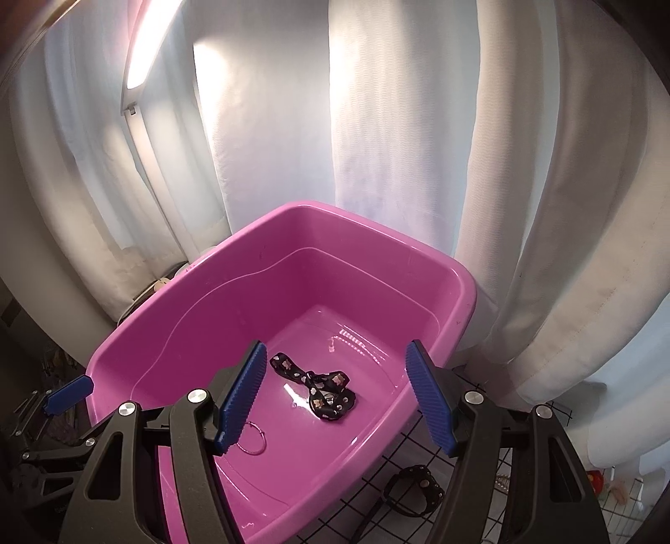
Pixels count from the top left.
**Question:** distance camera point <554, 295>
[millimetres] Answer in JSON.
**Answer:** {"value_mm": 168}

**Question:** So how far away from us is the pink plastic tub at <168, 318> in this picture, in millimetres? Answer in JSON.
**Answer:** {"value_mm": 246}

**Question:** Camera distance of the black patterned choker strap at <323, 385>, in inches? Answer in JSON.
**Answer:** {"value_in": 12.6}

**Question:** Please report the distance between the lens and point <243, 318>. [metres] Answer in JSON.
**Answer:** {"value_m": 0.331}

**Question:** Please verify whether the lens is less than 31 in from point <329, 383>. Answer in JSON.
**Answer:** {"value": true}

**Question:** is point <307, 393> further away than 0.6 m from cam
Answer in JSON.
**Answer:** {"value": false}

